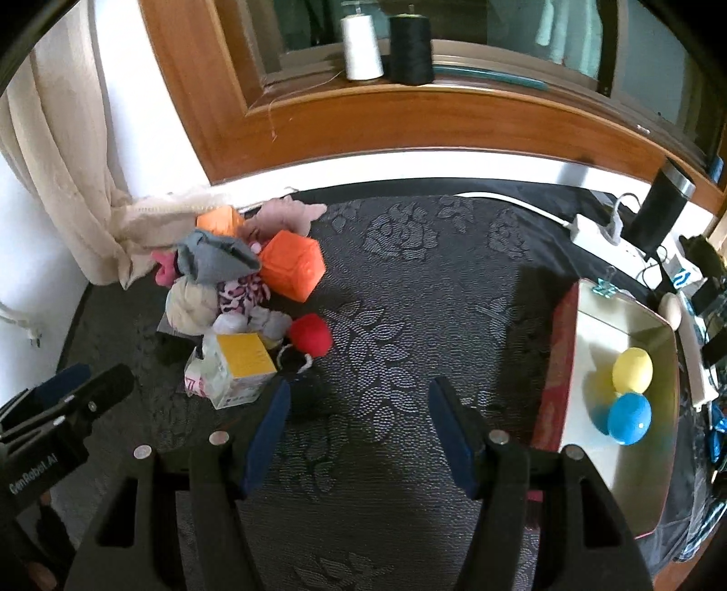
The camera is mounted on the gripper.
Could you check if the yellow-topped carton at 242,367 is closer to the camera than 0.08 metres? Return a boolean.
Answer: False
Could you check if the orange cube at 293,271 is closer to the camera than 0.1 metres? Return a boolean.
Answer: False
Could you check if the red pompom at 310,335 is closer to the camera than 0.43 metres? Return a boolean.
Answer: True
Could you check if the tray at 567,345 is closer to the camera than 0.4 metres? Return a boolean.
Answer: True
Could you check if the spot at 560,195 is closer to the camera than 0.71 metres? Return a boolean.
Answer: True
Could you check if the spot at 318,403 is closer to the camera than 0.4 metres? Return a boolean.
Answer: True
